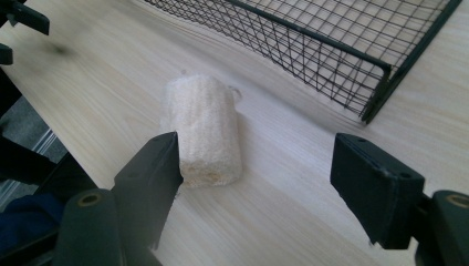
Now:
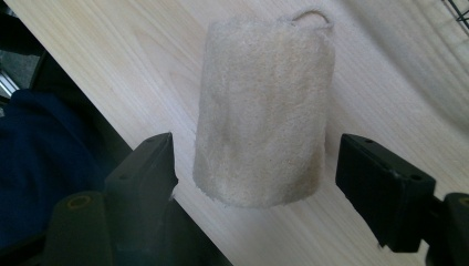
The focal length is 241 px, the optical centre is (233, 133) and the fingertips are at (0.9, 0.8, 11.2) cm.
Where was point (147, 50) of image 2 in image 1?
[132, 127]
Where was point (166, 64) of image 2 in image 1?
[143, 133]
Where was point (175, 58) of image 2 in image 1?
[150, 127]
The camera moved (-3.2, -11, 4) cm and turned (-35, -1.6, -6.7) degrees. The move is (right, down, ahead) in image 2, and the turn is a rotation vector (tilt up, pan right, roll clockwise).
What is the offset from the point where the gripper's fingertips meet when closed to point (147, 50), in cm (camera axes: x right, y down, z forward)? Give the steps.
Same point in image 1: (132, 127)
Lens distortion: small
Corrected for the turn = (132, 127) rotated by (35, 1.6, 6.7) degrees = (127, -60)
Shift in y = -60 - 50 = -110 px
Pixels from centre = -60 - 133 = -193 px
Depth = (focal length * move down - pixels from centre * move ahead) / shift = (241 * (-11) - (-193) * 4) / (-110) = (-2651 - (-772)) / (-110) = -1879 / (-110) = 17.1 cm
Right of the camera = (x - centre x) * depth / focal length = (147 - 233) * 17.1 / 241 = -6.1 cm
Down from the camera = (y - centre y) * depth / focal length = (50 - 133) * 17.1 / 241 = -5.9 cm
Offset = (right, down, depth) - fingertips = (-6.1, -5.9, 17.1) - (0.9, 0.8, 11.2) = (-7.0, -6.7, 5.9) cm
Between the fingers? no
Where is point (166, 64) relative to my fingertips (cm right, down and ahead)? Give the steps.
Same point in image 1: (143, 133)
Lens distortion: small
Corrected for the turn = (143, 133) rotated by (35, 1.6, 6.7) degrees = (141, -49)
Shift in y = -49 - 64 = -113 px
Pixels from centre = -49 - 133 = -182 px
Depth = (focal length * move down - pixels from centre * move ahead) / shift = (241 * (-11) - (-182) * 4) / (-113) = (-2651 - (-728)) / (-113) = -1923 / (-113) = 17.0 cm
Right of the camera = (x - centre x) * depth / focal length = (166 - 233) * 17.0 / 241 = -4.7 cm
Down from the camera = (y - centre y) * depth / focal length = (64 - 133) * 17.0 / 241 = -4.9 cm
Offset = (right, down, depth) - fingertips = (-4.7, -4.9, 17.0) - (0.9, 0.8, 11.2) = (-5.6, -5.7, 5.8) cm
Between the fingers? no
